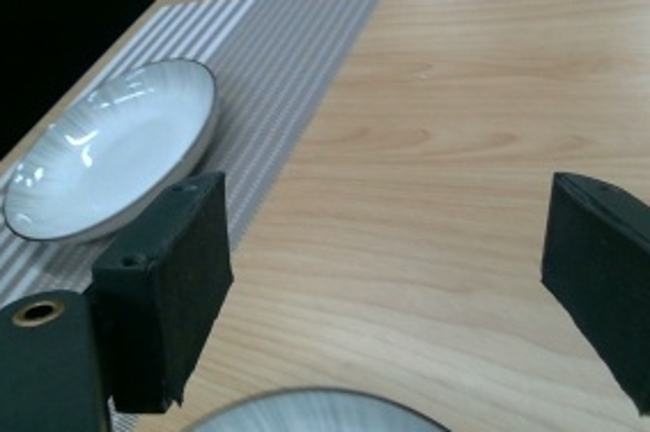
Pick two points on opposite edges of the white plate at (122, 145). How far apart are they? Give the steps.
True span ≈ 17.5 cm
Edges: (15, 231), (212, 73)
Span in pixels = √((212 - 15)² + (231 - 73)²) = 253 px
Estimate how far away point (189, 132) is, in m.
0.38
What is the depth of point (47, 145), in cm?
41.1
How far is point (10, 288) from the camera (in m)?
0.34
